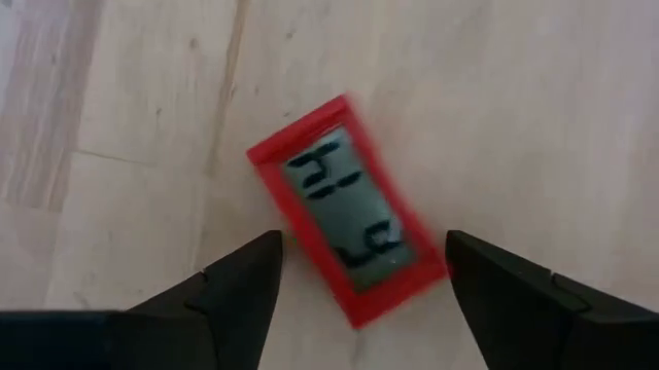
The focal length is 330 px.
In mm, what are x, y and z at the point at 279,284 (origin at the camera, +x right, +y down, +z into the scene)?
(-17, 33, 113)

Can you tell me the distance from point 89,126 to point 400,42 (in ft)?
0.357

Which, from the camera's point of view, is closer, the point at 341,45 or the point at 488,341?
the point at 488,341

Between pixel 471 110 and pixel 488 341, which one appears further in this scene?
pixel 471 110

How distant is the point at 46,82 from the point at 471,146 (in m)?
0.145

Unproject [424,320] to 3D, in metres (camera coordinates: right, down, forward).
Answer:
(0.032, 0.046, 0.114)

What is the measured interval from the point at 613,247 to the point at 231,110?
14.0 centimetres

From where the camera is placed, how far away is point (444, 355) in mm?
114

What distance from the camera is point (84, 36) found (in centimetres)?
11.1

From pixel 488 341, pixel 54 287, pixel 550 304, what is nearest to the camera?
pixel 550 304

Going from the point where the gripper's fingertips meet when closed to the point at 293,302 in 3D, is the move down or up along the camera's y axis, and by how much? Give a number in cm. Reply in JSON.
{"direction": "down", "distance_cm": 2.1}

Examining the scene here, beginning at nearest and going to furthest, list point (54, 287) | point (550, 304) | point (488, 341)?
point (550, 304) → point (488, 341) → point (54, 287)

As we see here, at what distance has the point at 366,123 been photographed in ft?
0.371

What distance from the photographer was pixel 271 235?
100 mm

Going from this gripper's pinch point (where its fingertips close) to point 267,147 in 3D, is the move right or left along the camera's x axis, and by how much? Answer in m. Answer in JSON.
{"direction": "left", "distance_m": 0.030}

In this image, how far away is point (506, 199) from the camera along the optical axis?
0.114 metres

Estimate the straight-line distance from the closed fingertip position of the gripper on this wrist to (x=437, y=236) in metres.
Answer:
0.026

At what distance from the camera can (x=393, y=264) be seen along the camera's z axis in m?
0.102

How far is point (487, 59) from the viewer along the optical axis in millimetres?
114

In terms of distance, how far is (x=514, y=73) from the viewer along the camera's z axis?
11.4 cm

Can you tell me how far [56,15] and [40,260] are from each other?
3.23 inches

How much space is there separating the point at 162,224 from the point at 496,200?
114 mm

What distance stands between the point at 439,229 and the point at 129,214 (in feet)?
0.344

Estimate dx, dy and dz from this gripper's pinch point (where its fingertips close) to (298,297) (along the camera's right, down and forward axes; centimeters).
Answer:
(-2.2, 1.9, 0.4)

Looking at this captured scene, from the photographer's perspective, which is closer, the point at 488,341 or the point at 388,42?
the point at 488,341

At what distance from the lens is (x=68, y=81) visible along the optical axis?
4.37 inches

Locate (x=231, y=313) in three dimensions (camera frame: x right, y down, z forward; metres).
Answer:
(-0.020, 0.026, 0.067)
